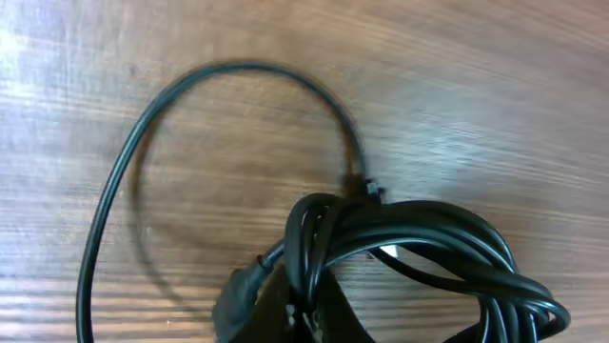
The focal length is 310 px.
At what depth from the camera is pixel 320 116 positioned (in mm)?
116

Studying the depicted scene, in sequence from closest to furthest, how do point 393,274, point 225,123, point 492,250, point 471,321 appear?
point 492,250, point 225,123, point 393,274, point 471,321

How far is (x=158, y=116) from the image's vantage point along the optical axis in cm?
10.2

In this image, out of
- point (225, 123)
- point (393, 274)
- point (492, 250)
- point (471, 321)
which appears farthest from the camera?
point (471, 321)

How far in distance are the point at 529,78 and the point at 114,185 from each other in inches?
6.91

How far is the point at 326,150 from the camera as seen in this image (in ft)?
0.393

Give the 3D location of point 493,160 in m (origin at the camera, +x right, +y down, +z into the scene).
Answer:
(0.088, -0.006, 0.143)

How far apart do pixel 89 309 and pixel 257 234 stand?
0.063m

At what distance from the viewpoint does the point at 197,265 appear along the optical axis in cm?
11.6

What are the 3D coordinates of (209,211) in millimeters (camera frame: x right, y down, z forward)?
(-35, 14, 113)

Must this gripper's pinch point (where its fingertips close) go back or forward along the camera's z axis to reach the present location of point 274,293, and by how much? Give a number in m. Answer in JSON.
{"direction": "back", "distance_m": 0.022}

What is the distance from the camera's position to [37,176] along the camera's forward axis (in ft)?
0.315

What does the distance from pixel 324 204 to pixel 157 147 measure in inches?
2.33

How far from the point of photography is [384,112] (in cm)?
12.3

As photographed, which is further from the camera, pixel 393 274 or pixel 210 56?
pixel 393 274

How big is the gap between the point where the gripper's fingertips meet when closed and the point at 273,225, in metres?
0.031

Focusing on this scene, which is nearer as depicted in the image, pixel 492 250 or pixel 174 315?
pixel 492 250

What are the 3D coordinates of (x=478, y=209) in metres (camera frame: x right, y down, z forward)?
(0.083, 0.018, 0.147)

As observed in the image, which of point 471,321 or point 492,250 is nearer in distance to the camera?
point 492,250

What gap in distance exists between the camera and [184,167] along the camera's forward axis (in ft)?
0.352

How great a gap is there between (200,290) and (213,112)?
0.068m

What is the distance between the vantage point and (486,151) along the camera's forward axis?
14.1 cm

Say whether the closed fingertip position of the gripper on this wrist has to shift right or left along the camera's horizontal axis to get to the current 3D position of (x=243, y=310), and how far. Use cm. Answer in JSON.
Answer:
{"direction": "left", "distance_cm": 2.2}

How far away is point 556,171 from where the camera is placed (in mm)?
155

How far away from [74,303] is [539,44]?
214 millimetres

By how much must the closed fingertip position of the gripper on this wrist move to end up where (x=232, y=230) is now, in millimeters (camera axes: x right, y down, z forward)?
(-26, -12, 22)

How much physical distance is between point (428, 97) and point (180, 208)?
0.106m
